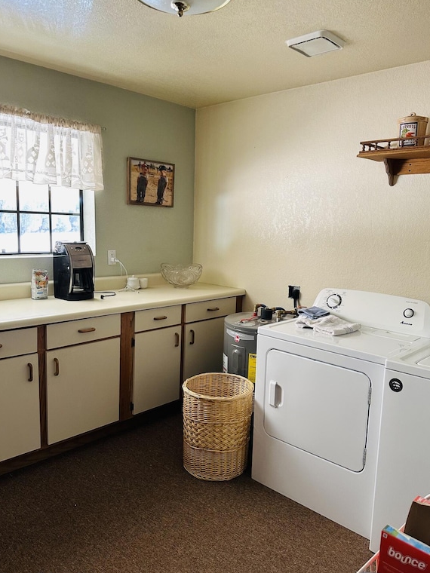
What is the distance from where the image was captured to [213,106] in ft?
12.2

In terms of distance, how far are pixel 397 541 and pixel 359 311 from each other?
1764mm

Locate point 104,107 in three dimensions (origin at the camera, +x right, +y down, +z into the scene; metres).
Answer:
(-0.79, -1.28, 3.21)

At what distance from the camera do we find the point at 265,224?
341 cm

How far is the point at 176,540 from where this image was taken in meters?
1.96

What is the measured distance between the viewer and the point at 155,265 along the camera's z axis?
371 centimetres

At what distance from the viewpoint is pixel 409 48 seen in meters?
2.36

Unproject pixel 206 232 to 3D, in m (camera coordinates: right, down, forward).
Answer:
(-0.07, -0.47, 3.87)

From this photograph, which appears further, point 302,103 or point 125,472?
point 302,103

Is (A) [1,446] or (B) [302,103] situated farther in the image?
(B) [302,103]

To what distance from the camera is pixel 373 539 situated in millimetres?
1908

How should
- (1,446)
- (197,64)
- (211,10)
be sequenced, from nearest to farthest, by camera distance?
(211,10)
(1,446)
(197,64)

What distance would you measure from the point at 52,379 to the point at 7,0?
185 cm

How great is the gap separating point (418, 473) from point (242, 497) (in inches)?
36.2

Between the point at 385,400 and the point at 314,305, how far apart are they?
3.43 feet

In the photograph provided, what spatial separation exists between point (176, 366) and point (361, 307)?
1340 mm

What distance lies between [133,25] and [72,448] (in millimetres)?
2357

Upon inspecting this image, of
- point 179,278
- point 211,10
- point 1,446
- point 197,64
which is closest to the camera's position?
point 211,10

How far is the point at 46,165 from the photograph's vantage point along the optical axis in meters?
2.91

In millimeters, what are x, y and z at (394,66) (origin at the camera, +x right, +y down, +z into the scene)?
(1062, -1303, 2641)

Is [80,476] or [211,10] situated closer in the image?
[211,10]

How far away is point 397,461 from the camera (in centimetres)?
183

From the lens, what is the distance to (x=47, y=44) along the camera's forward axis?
2.48 meters
